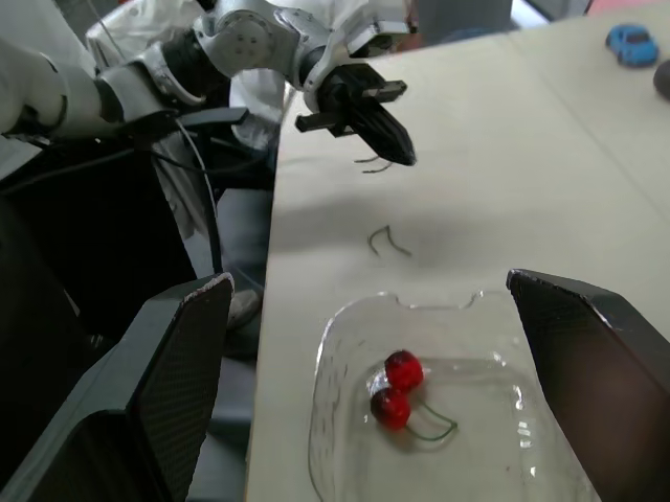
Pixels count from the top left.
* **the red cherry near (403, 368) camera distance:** 0.317 meters
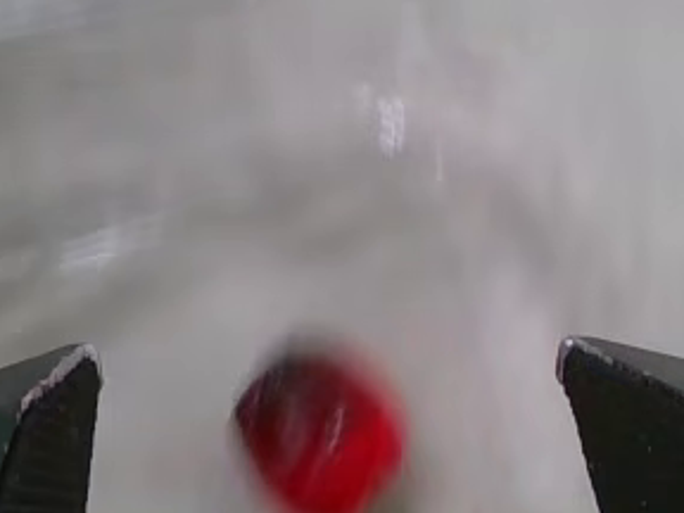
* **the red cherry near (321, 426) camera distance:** 0.181 meters
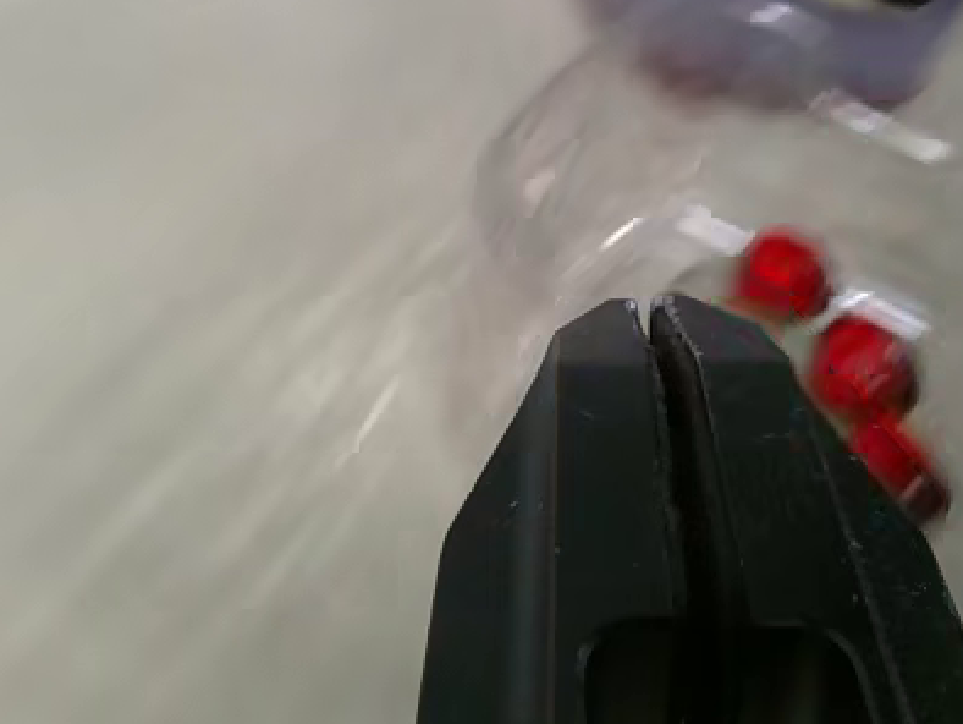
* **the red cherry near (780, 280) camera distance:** 0.287 meters
